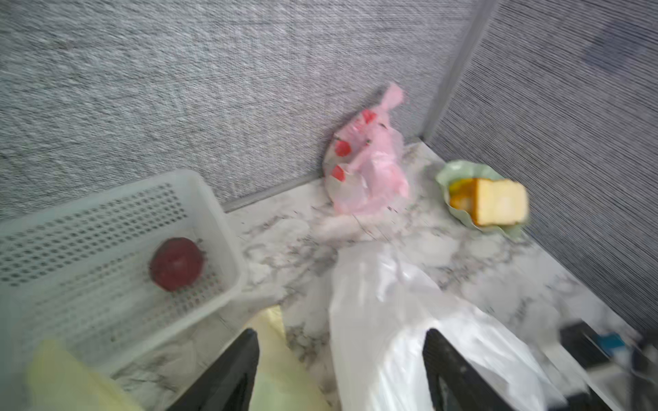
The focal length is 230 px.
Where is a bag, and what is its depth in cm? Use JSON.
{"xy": [364, 174], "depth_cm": 48.7}
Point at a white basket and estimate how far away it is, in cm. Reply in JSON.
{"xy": [81, 294], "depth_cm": 36.5}
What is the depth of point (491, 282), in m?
0.500
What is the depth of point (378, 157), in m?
0.463
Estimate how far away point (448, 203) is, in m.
0.552
